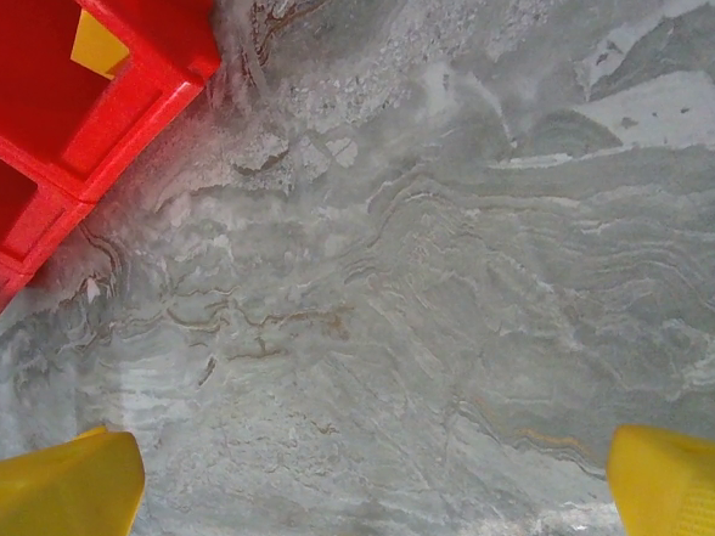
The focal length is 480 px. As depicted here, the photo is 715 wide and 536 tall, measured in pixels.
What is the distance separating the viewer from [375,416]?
0.191m

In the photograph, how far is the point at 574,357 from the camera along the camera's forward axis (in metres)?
0.141

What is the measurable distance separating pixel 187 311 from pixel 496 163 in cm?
19.5

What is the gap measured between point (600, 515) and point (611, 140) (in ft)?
0.362

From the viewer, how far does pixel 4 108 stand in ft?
0.773

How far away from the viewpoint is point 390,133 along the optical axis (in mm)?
178

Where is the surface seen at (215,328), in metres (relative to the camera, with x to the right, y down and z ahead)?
(-0.076, 0.033, 0.257)

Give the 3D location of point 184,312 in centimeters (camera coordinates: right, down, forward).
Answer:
(-10.0, 2.6, 27.6)

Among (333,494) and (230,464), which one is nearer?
(333,494)

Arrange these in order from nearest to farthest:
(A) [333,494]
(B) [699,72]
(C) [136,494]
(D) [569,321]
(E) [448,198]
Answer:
1. (C) [136,494]
2. (B) [699,72]
3. (D) [569,321]
4. (E) [448,198]
5. (A) [333,494]

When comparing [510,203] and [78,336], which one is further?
[78,336]

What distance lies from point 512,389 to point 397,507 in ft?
0.240

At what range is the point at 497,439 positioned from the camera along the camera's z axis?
0.157 metres

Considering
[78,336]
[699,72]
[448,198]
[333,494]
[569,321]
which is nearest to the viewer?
[699,72]

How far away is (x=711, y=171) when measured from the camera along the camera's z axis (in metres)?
0.117

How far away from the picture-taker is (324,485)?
0.692 ft

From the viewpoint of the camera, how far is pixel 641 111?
0.414 feet

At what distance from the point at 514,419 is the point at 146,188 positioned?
0.250 meters

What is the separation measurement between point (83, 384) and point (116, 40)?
10.18 inches

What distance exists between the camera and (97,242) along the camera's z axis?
13.46 inches

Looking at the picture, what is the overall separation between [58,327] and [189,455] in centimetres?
20.0

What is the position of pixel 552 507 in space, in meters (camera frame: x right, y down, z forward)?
(0.062, 0.076, 0.147)

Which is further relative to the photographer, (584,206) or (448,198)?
(448,198)
